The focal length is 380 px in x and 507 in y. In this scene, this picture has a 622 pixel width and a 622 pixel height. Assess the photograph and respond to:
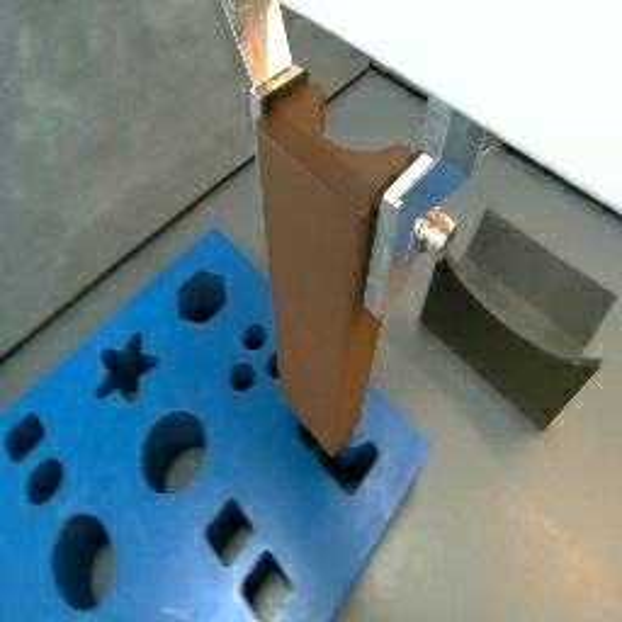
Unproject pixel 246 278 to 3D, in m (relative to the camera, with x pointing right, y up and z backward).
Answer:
(-0.047, 0.022, -0.316)

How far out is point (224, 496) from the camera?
235 millimetres

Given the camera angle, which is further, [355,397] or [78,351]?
[78,351]

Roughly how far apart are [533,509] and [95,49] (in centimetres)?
48.3

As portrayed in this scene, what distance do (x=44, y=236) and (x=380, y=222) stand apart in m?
0.354

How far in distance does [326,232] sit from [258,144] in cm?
3.5

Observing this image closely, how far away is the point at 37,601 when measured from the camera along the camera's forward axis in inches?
8.29

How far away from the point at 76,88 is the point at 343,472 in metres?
0.358

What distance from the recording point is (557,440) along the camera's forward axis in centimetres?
29.7

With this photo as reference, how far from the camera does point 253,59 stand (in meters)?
0.129

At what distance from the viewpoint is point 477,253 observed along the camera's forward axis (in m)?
0.373

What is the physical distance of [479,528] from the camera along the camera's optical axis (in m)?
0.269

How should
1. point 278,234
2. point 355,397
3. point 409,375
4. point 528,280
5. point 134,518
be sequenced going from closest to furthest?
point 278,234
point 355,397
point 134,518
point 409,375
point 528,280

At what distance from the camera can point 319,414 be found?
20.7cm

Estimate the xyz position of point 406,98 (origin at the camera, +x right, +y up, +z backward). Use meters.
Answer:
(0.142, 0.222, -0.519)

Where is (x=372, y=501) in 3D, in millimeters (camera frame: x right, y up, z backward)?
(42, -86, -231)

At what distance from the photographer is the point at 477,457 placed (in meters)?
0.293

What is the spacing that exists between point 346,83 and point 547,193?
27.9cm

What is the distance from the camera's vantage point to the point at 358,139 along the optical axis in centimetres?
47.9

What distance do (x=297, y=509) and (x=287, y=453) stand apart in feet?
0.090

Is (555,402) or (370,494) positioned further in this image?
(555,402)

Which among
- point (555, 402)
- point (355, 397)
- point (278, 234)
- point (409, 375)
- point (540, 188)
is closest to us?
point (278, 234)

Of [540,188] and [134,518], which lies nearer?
[134,518]
